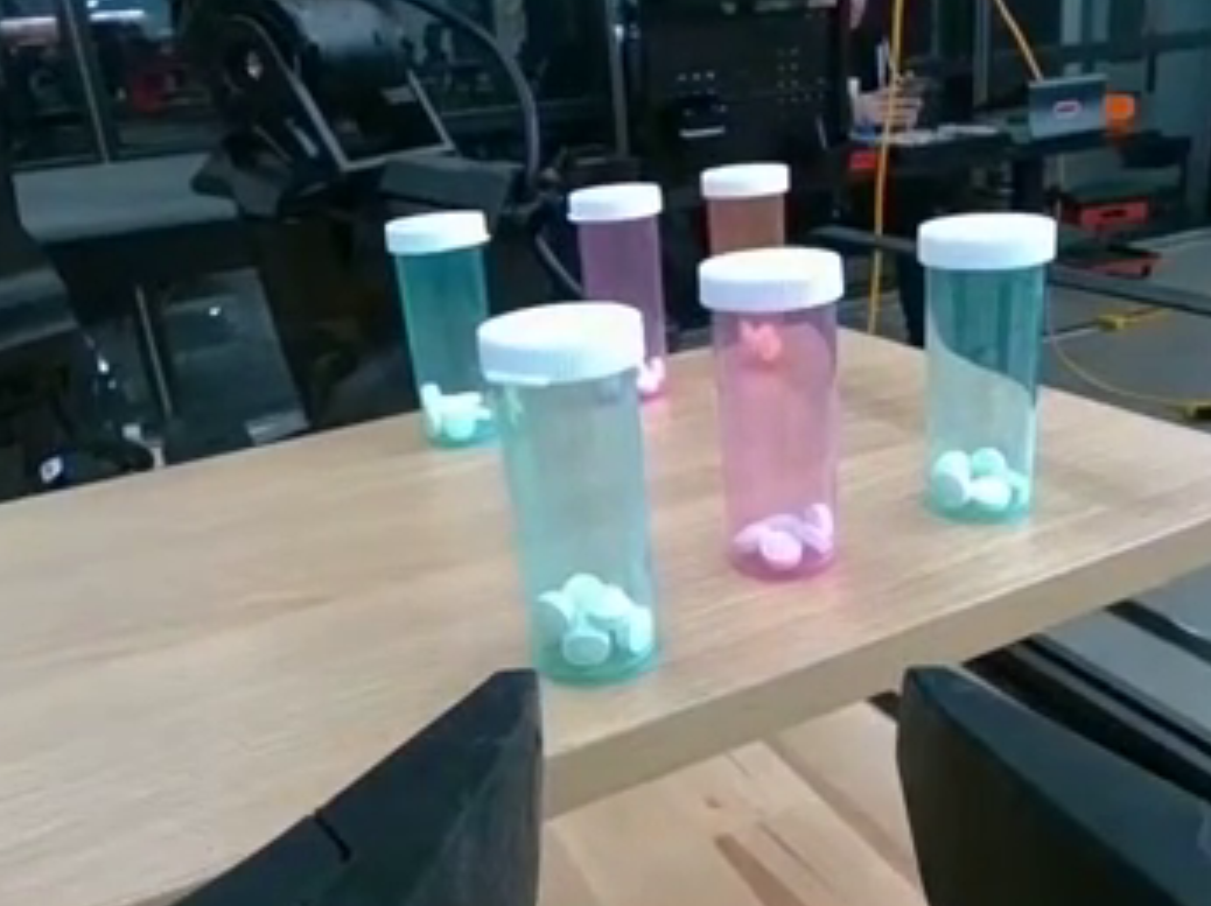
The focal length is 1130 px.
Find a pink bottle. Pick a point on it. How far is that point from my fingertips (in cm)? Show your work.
Where the fingertips would meet: pixel (742, 707), depth ≈ 10.9 cm
Pink bottle: pixel (768, 288), depth ≈ 20.9 cm
Forward = object depth − fingertip depth = 20.9 − 10.9 = 10.0 cm
Right of the fingertips ≈ 1.4 cm
Down from the fingertips ≈ -6.0 cm
Straight-line distance = √(forward² + right² + down²) = √(10.0² + 1.4² + (-6.0)²) = 11.7 cm
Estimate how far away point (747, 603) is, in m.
0.221
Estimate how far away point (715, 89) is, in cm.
228.8
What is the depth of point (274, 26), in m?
0.455
